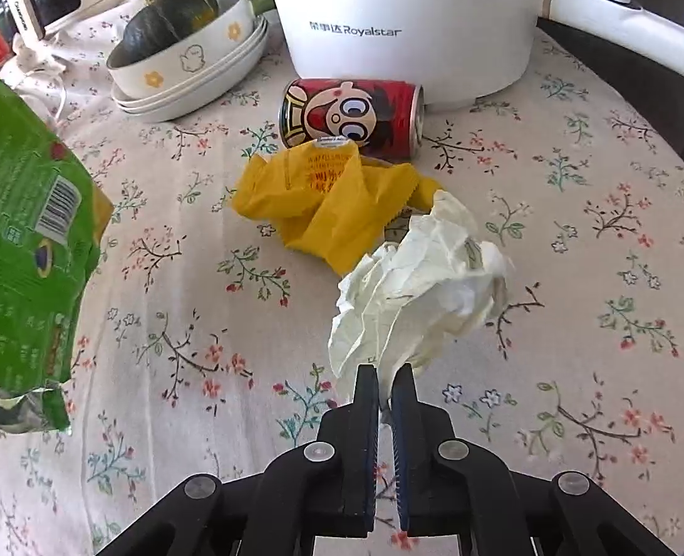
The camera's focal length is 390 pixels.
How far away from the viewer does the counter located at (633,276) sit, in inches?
6.8 inches
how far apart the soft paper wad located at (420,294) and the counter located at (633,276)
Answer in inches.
5.9 inches
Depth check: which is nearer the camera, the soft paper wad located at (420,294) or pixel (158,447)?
the soft paper wad located at (420,294)
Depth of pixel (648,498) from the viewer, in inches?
4.5 inches
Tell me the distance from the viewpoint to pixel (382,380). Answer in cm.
11.8 centimetres
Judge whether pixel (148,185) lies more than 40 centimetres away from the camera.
no
